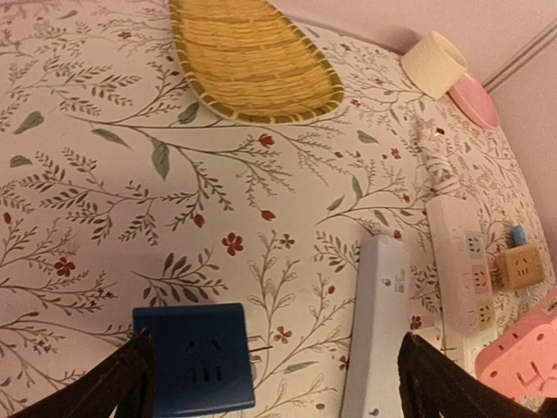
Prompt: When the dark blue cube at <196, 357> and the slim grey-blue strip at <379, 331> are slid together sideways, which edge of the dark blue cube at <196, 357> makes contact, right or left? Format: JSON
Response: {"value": "right"}

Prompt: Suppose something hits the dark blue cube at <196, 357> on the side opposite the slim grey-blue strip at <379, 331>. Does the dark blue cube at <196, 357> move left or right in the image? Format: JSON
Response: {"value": "right"}

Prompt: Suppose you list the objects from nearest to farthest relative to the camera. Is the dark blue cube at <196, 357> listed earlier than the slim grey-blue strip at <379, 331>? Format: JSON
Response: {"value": "yes"}

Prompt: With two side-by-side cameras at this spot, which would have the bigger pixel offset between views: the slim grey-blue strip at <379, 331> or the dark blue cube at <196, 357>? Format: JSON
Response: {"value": "the dark blue cube"}

